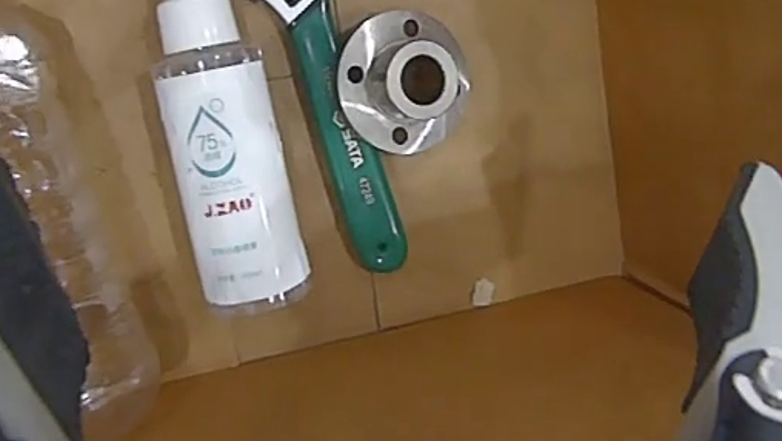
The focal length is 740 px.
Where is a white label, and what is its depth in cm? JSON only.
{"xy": [222, 134], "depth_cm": 26.0}
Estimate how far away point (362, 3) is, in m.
0.29
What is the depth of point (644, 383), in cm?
24.6
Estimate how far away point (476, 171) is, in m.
0.31
